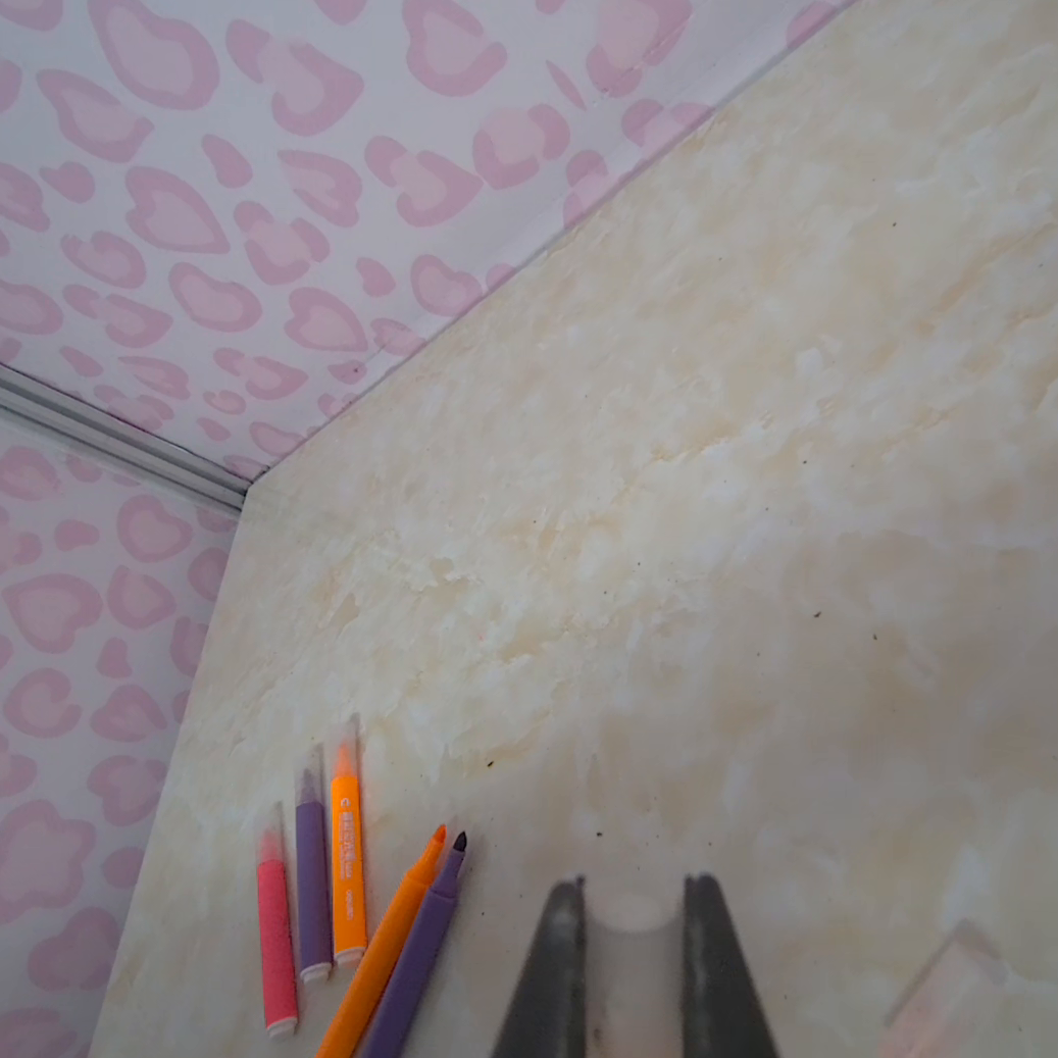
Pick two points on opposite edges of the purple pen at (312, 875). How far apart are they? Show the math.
True size ≈ 13.3 cm
Opposite edges: (309, 757), (316, 980)
Size in the image = √((316 - 309)² + (980 - 757)²) = 223 px
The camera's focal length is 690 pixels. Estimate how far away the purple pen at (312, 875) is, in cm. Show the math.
Distance = focal length · true size / size in the image = 690 · 13.3 / 223 = 41.2 cm
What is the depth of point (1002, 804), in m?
0.205
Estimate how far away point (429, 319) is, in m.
0.621
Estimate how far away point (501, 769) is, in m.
0.347
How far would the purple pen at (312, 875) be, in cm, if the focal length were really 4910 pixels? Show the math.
Distance = focal length · true size / size in the image = 4910 · 13.3 / 223 = 292.8 cm
